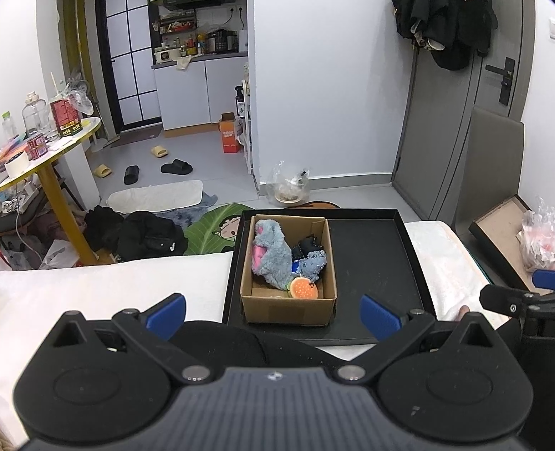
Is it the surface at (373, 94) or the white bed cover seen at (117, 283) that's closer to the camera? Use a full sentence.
When the surface at (373, 94) and the white bed cover seen at (117, 283) are compared by distance to the camera, the closer is the white bed cover seen at (117, 283).

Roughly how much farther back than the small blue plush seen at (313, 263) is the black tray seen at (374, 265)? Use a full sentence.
The difference in camera distance, the black tray seen at (374, 265) minus the small blue plush seen at (313, 263), is 7.5 cm.

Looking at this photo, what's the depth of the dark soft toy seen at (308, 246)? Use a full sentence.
From where the picture was taken, the dark soft toy seen at (308, 246) is about 54.7 cm away.

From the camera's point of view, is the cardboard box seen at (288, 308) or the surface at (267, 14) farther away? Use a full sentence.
Of the surface at (267, 14) and the cardboard box seen at (288, 308), the more distant from the viewpoint is the surface at (267, 14).

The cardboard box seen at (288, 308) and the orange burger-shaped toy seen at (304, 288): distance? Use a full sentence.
The straight-line distance between the cardboard box seen at (288, 308) and the orange burger-shaped toy seen at (304, 288) is 7.3 cm.

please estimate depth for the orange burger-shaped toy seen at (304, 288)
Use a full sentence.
Along the camera's viewing axis, the orange burger-shaped toy seen at (304, 288) is 47.6 cm out.

